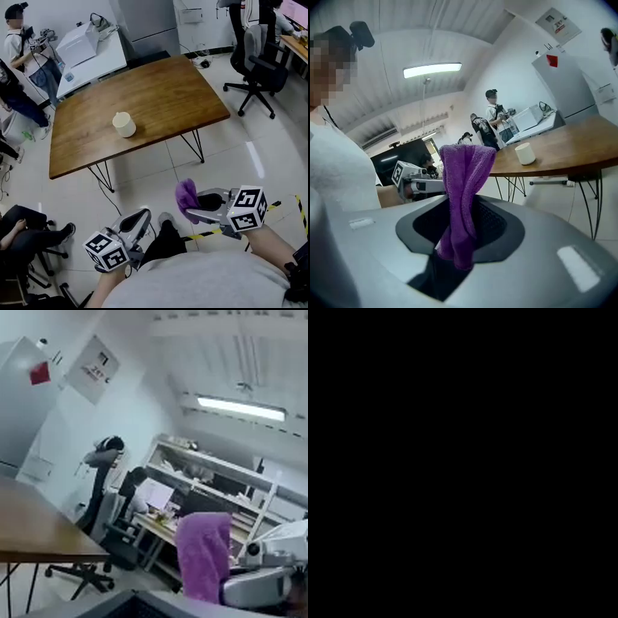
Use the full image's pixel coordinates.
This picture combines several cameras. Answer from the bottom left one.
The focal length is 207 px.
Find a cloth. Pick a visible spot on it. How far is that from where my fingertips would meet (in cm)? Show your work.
Where the fingertips would meet: at (146, 583), depth ≈ 11.0 cm
Cloth: at (204, 555), depth ≈ 17.6 cm
Ahead = object depth - fingertip depth = 17.6 - 11.0 = 6.6 cm
Right of the fingertips ≈ 5.6 cm
Down from the fingertips ≈ 0.7 cm
Distance = √(ahead² + right² + down²) = √(6.6² + 5.6² + 0.7²) = 8.7 cm
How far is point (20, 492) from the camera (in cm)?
80.5
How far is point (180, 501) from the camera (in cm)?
304.7
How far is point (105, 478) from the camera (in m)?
1.646
